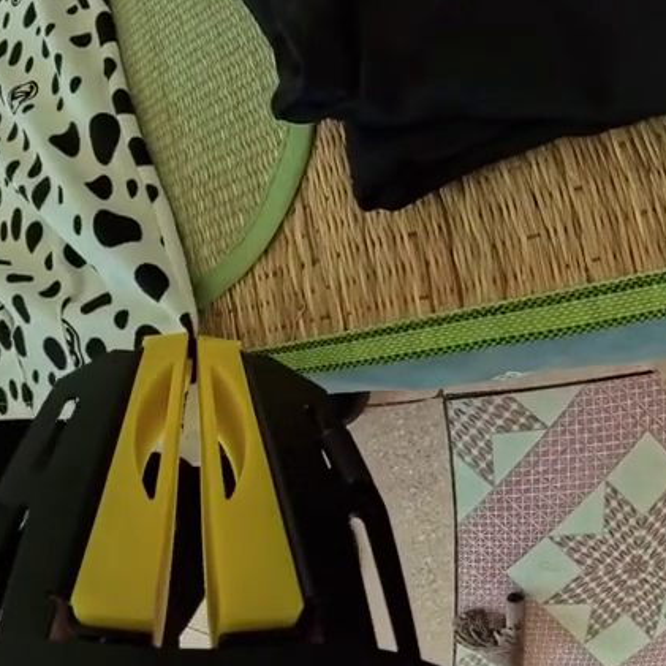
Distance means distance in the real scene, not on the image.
* **dist point (41, 299) to point (473, 168):** 10 in
* **distant one of point (467, 627), the shirt seen at (26, 165):** point (467, 627)
* **depth order point (41, 299) vs point (301, 73) - farther:** point (41, 299)
* **nearest pick (point (190, 51), point (500, 426)):** point (190, 51)
* **depth at point (473, 168):** 5 in
